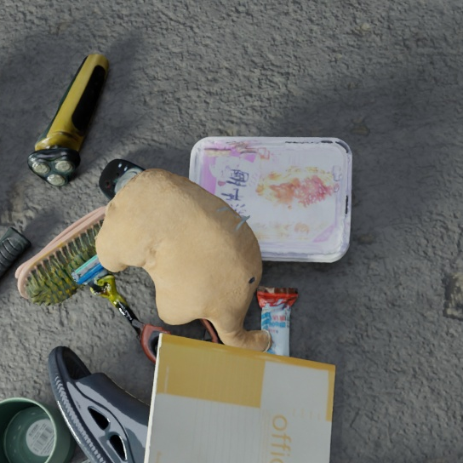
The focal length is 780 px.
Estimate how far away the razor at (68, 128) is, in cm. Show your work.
Opposite edges: (108, 60), (41, 178)
Real size across the line of sight ≈ 16.1 cm
Apparent size = sqrt((108 - 41)^2 + (178 - 60)^2) = 136 px
Depth = focal length * real size / apparent size = 780 * 16.1 / 136 = 92.3 cm
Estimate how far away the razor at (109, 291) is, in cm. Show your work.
Opposite edges: (73, 270), (155, 360)
Real size across the line of sight ≈ 13.5 cm
Apparent size = sqrt((155 - 73)^2 + (360 - 270)^2) = 122 px
Depth = focal length * real size / apparent size = 780 * 13.5 / 122 = 86.3 cm
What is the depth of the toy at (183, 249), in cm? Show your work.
Opposite edges: (111, 198), (271, 345)
Real size across the line of sight ≈ 22.1 cm
Apparent size = sqrt((271 - 111)^2 + (345 - 198)^2) = 217 px
Depth = focal length * real size / apparent size = 780 * 22.1 / 217 = 79.4 cm
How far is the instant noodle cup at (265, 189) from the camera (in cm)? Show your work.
Opposite edges: (188, 177), (352, 177)
Real size across the line of sight ≈ 18.0 cm
Apparent size = 352 - 188 = 164 px
Depth = focal length * real size / apparent size = 780 * 18.0 / 164 = 85.6 cm
